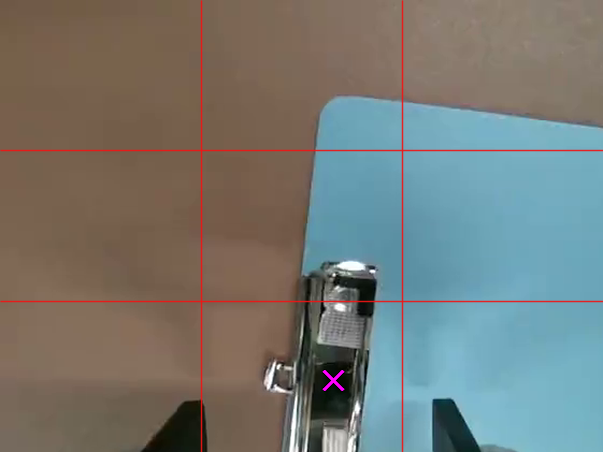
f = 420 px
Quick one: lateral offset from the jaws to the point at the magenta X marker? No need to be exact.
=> The lateral offset of the point at the magenta X marker from the gripper fingertips is 4 mm to the right.
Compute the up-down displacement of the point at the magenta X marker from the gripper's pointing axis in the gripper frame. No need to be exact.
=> Looking through the wrist camera, the vertical separation between the gripper's forward line and the point at the magenta X marker is 10 mm up.
